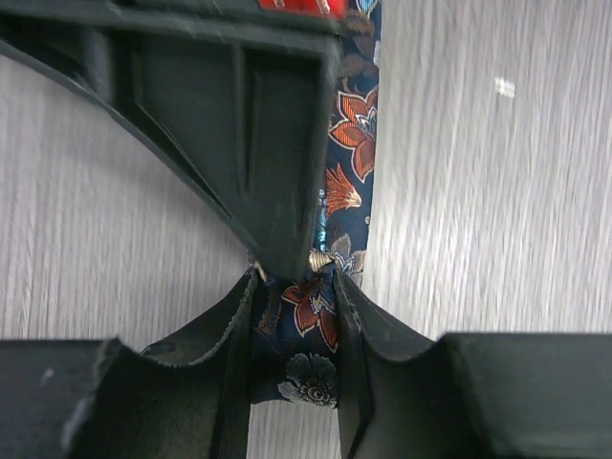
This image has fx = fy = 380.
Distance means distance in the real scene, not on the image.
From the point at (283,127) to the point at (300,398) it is 80 millimetres.
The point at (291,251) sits 119 millimetres from the camera.
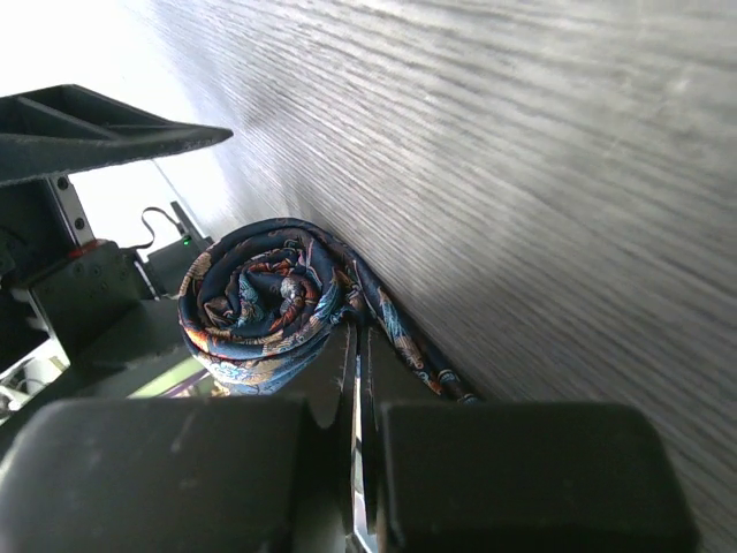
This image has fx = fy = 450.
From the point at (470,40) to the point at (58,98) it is 194 millimetres.
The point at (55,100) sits 186 millimetres from the camera.
